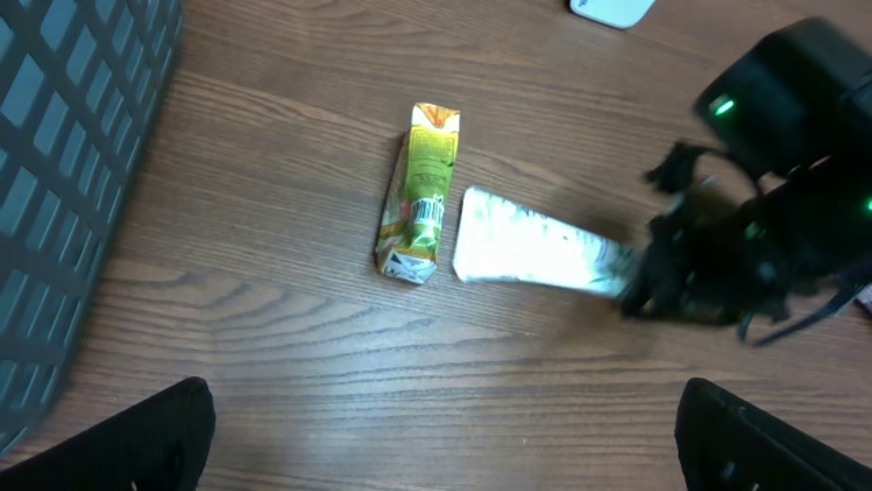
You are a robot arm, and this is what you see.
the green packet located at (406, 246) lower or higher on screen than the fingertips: Higher
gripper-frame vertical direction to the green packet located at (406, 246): Down
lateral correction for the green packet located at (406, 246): Left
